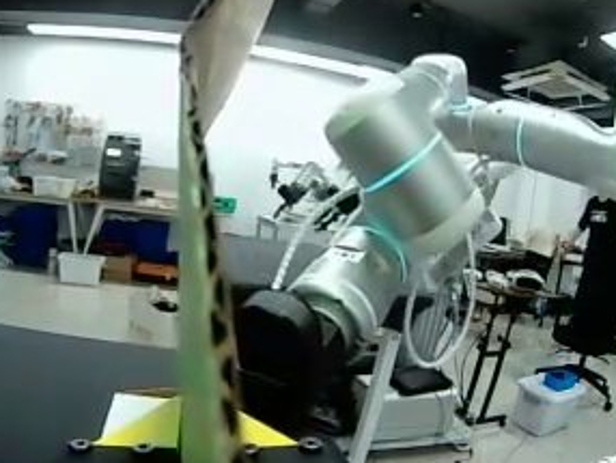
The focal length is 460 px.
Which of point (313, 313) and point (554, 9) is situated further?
point (554, 9)

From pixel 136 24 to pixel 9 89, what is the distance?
1665mm

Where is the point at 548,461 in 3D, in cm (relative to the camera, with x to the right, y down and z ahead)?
(124.8, 107.8, 180.0)

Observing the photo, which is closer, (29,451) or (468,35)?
(29,451)

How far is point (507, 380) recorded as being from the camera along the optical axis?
3024mm

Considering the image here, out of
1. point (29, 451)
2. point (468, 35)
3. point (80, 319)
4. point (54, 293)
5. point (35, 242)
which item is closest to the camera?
point (29, 451)

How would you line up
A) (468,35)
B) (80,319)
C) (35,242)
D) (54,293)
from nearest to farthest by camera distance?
(80,319) < (54,293) < (35,242) < (468,35)

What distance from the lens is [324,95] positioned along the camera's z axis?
5.161m

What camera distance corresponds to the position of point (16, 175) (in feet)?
12.996

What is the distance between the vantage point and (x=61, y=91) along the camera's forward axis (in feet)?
14.171

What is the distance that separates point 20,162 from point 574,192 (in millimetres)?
6952

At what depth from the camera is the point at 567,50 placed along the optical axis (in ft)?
13.373

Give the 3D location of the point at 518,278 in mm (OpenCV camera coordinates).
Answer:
(1035, 219, 2042)

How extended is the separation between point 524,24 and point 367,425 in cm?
473.1

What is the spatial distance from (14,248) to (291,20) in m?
3.731

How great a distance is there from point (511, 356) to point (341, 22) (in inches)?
146.53

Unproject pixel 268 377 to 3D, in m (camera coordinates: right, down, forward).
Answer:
(-0.027, 0.111, 0.332)

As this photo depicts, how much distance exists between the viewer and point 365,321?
0.406 meters

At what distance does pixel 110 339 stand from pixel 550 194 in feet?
18.564

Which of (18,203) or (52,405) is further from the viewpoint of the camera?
(18,203)

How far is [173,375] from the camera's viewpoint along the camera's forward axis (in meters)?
0.566

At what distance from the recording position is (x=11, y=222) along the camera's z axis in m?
3.819

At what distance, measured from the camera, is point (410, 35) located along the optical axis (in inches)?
190.05
